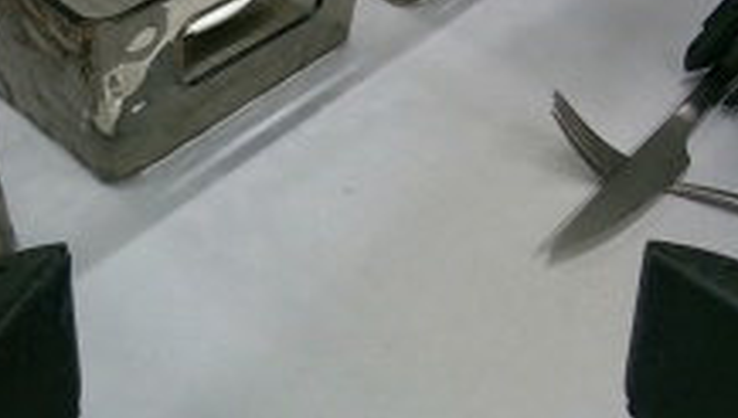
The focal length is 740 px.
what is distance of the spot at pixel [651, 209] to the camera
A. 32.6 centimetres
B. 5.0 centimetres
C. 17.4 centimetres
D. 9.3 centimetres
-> A
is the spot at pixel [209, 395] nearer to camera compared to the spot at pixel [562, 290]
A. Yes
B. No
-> A
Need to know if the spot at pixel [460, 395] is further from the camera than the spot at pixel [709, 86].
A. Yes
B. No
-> B
